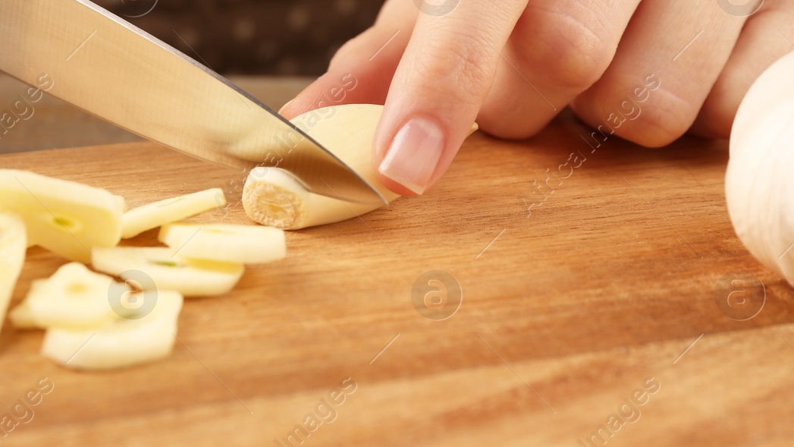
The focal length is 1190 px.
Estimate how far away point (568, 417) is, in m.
0.145
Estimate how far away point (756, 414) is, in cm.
14.7
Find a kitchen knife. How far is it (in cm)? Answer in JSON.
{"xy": [97, 58], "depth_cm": 18.7}
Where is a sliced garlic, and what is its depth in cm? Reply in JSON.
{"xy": [54, 210], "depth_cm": 16.5}
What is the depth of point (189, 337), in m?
0.158
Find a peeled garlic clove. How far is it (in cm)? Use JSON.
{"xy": [294, 194], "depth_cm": 18.3}
